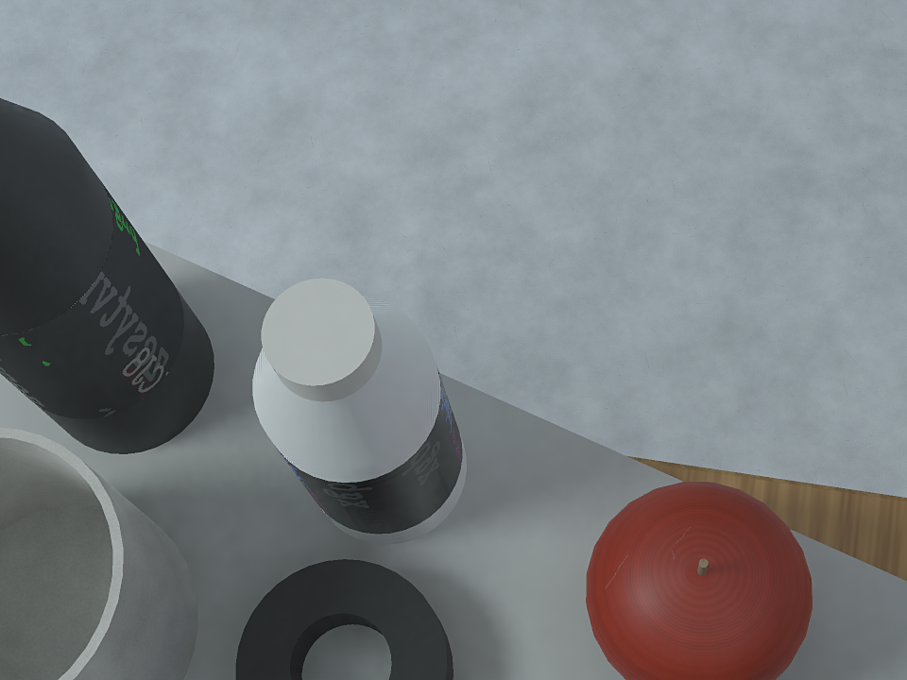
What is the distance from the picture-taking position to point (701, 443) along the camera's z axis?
4.586 feet

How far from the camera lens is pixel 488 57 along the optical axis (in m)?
1.562

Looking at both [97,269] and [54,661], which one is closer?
[97,269]

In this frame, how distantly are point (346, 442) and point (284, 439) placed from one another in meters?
0.019

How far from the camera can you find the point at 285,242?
1513 millimetres

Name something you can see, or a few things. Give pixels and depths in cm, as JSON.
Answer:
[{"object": "bottle", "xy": [359, 411], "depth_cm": 41.9}]

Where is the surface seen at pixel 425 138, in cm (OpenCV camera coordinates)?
(-2.8, -19.9, 153.7)

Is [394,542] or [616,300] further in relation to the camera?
[616,300]

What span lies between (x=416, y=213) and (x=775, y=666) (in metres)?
1.092

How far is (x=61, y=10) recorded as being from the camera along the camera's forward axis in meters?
1.637

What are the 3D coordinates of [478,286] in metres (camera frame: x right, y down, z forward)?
(0.024, -0.051, 1.475)

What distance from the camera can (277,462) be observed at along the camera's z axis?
1.739ft

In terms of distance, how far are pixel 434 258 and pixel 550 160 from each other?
150mm

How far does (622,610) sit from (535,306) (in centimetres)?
102.1

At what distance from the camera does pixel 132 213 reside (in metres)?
1.542

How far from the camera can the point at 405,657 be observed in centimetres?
48.3

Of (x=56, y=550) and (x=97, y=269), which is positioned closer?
(x=97, y=269)

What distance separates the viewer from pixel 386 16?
1.592 metres
